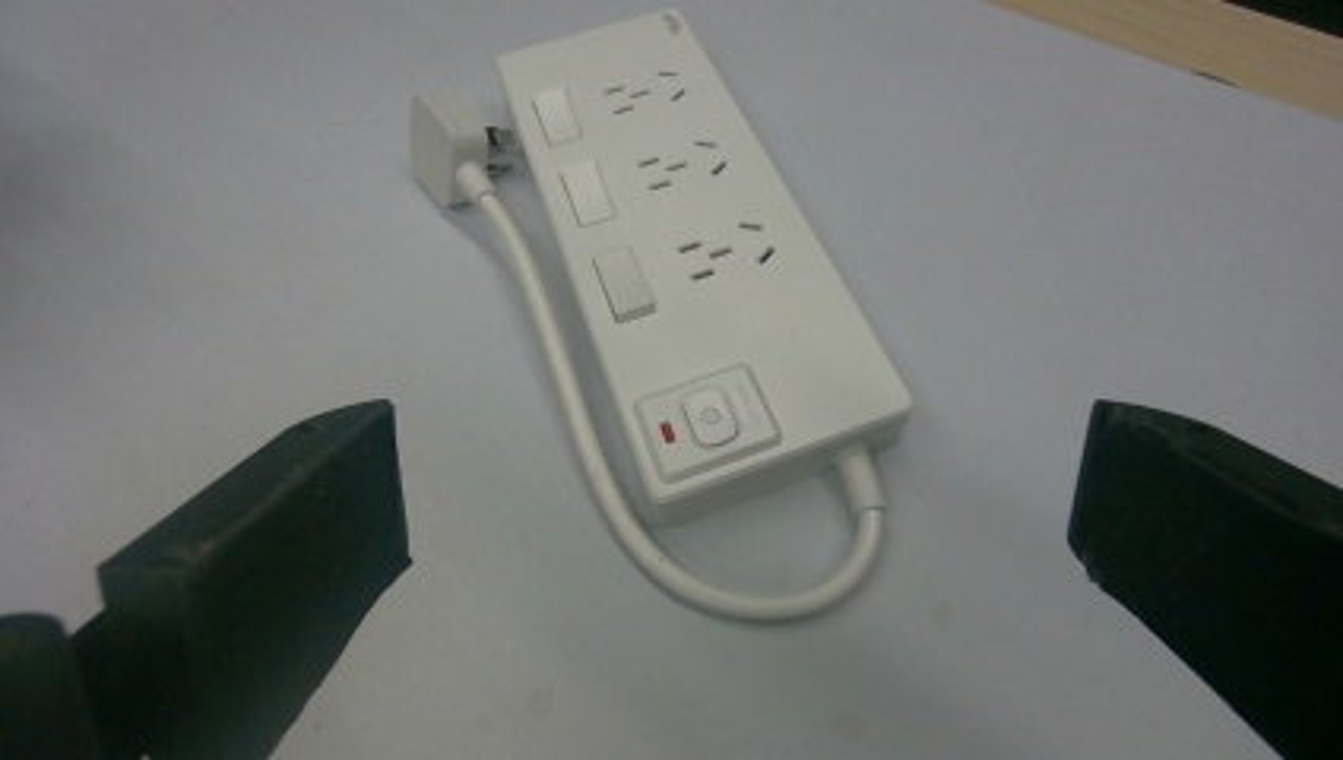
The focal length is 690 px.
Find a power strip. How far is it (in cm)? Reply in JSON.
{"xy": [752, 381], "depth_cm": 21.4}
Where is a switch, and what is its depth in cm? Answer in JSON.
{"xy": [631, 302], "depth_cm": 22.9}
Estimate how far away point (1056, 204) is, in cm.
27.2
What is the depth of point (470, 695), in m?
0.200
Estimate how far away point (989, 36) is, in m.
0.322
